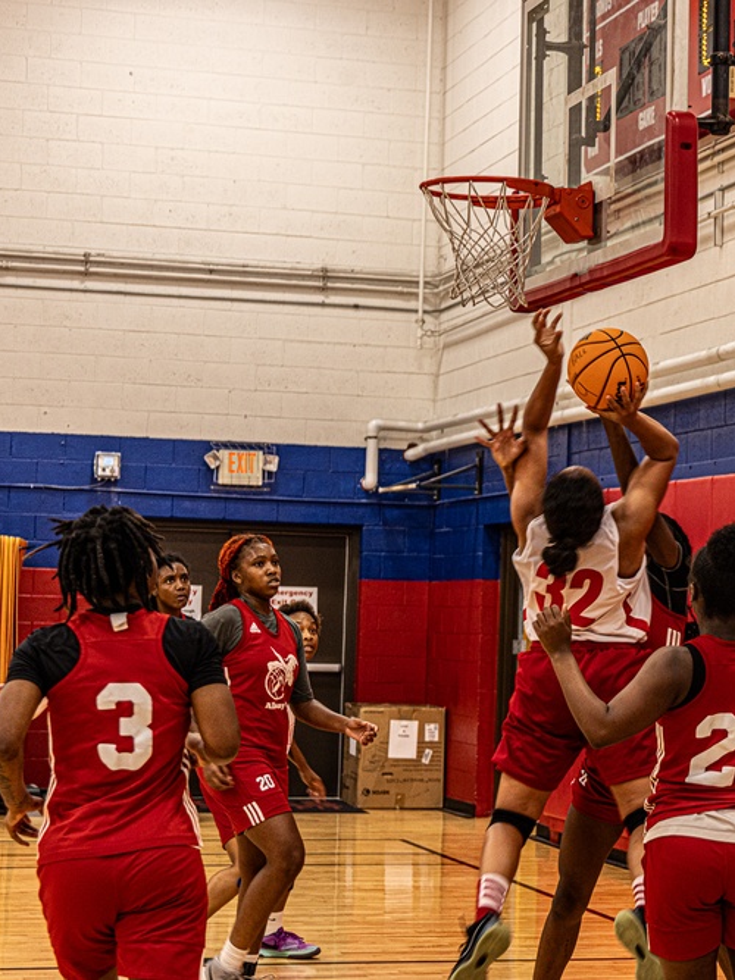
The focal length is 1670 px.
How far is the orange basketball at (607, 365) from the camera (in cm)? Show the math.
Opposite edges: (605, 327), (605, 411)
Real size ≈ 26.6 cm
Size in pixels = 411 - 327 = 84 px
Distance from the camera = focal length · real size / size in pixels = 1670 · 26.6 / 84 = 528.8 cm
